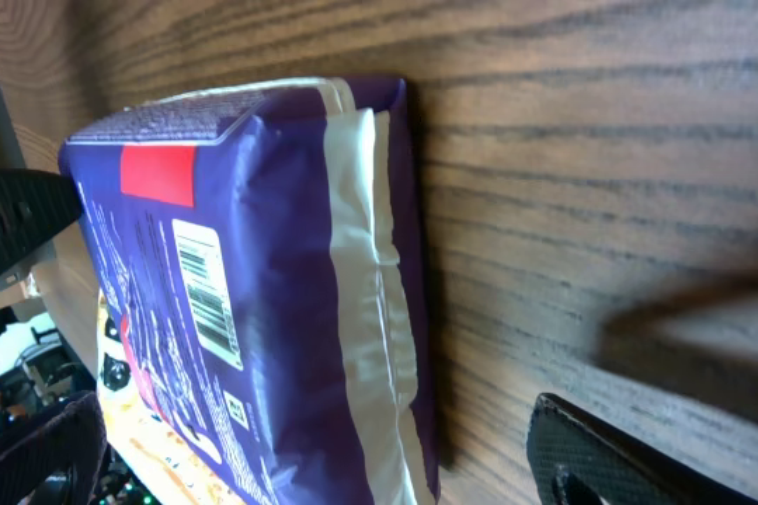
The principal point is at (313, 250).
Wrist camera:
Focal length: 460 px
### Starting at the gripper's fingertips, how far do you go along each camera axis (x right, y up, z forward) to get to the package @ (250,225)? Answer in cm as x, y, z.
[-1.2, 4.0, -0.9]

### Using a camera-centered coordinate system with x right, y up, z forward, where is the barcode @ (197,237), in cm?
[-2.5, 0.3, 9.8]

